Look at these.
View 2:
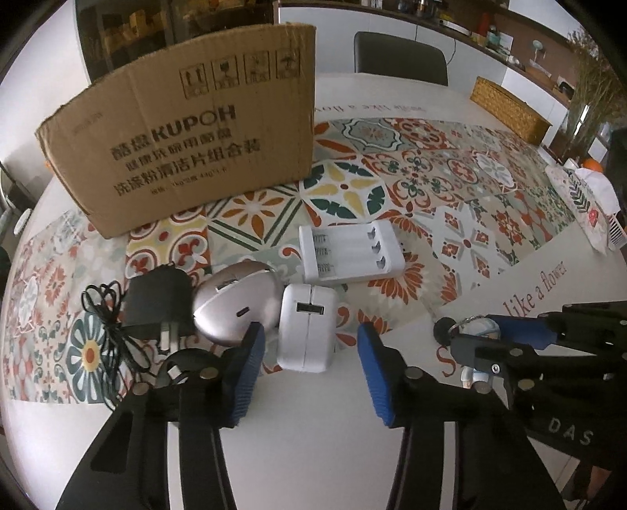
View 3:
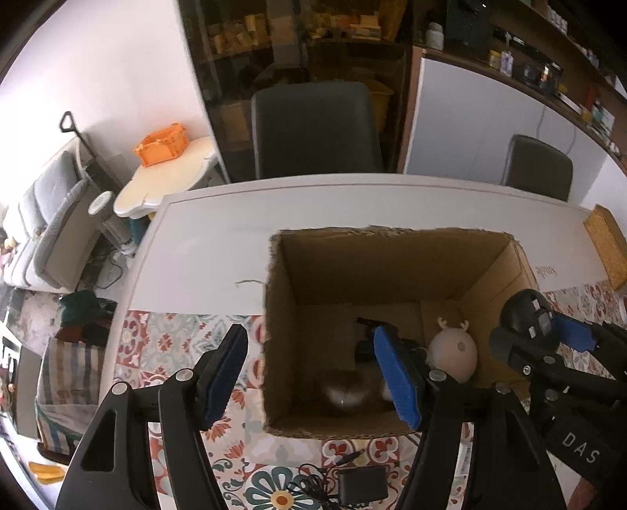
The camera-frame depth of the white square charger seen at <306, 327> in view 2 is 114 mm.
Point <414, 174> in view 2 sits 246 mm from the camera.
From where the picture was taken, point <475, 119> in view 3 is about 656 mm away.
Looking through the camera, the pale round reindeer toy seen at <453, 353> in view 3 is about 218 mm away.
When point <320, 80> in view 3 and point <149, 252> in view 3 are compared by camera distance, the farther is point <320, 80> in view 3.
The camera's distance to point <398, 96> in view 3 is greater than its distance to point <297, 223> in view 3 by 386 mm.
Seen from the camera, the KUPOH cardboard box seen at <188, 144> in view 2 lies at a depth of 148 mm.
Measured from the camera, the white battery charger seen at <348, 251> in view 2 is 177 mm away.
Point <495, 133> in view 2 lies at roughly 368 mm from the camera.
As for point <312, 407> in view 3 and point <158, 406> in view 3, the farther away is point <312, 407> in view 3.
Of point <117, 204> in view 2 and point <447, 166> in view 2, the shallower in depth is point <117, 204> in view 2.
